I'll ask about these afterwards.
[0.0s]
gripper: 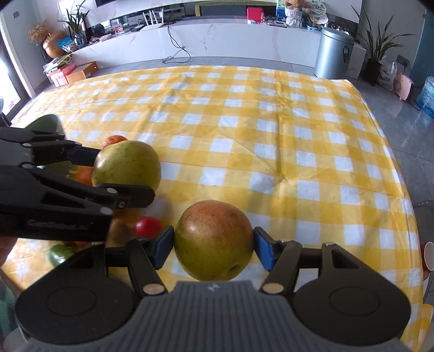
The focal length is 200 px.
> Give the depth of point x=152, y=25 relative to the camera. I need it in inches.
52.8
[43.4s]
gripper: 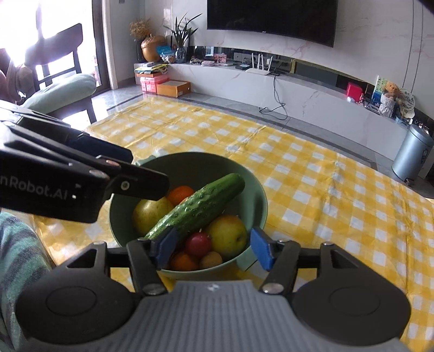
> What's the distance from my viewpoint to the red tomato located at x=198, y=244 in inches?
8.4
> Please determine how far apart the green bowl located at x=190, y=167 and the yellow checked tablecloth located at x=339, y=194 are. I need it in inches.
11.9
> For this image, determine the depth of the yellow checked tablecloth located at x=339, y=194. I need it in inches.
14.2
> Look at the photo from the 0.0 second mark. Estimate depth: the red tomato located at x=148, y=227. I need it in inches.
8.0
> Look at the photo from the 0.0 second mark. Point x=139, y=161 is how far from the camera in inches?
6.4
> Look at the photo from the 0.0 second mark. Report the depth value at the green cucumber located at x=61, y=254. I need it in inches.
6.8
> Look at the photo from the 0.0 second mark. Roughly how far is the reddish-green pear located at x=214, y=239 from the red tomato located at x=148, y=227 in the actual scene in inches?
4.5
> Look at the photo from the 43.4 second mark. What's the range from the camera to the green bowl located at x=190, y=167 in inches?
12.7
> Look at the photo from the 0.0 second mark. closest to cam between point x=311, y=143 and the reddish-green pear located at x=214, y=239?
reddish-green pear located at x=214, y=239
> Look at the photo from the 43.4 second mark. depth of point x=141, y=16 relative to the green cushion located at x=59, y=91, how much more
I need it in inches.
48.6
